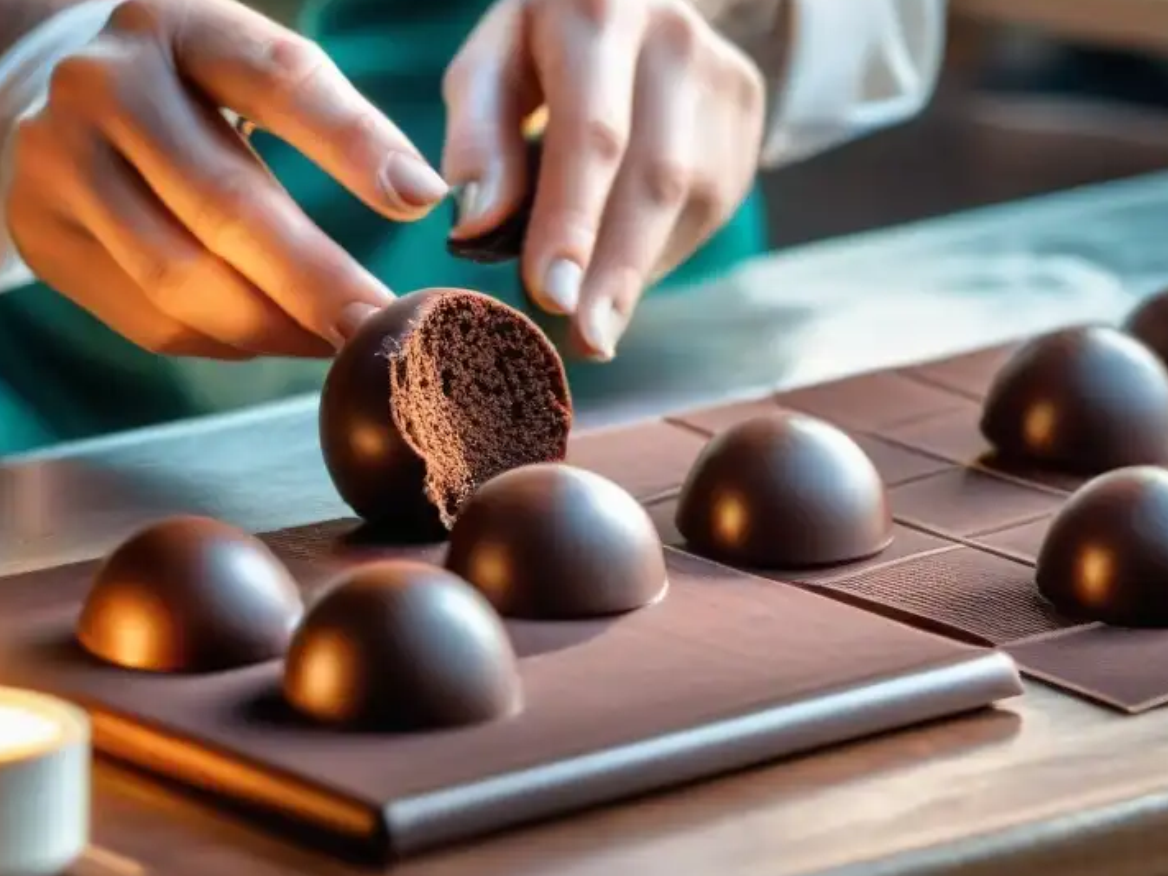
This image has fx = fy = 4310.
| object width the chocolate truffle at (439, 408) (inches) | 1.7 |
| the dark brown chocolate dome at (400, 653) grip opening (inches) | 1.3 |
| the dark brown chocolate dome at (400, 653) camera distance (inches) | 24.0 |
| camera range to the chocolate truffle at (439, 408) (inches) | 28.4 |
